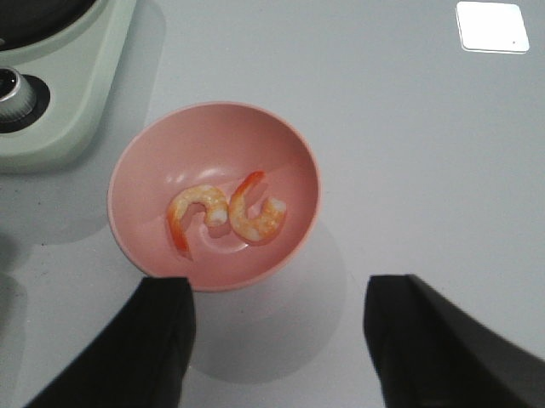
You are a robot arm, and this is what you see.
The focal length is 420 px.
Question: depth of point <517, 285>
Measure in millimetres. A rough figure will do. Write numbers in words.
Answer: three hundred one millimetres

Question: Is point <481, 138> at a shallower depth than point <54, 330>? Reply YES or NO.
Answer: NO

Question: how far is point <417, 152> from point <481, 138> in real life
Measure in millimetres. A rough figure will do. Write numbers in words.
Answer: fifty-eight millimetres

Question: How far is point <140, 150> beyond point <477, 389> as seen from the camera, in millimetres? A rough figure will do. Write numbers in words.
Answer: two hundred fifteen millimetres

Question: Distance of point <477, 389> relative to point <517, 285>, in millimetres? A rough figure will do. Write numbers in words.
Answer: two hundred seventy-two millimetres

Question: Distance of point <230, 240> from the lens, in millimetres? A rough figure will do. Write numbers in words.
Answer: three hundred five millimetres

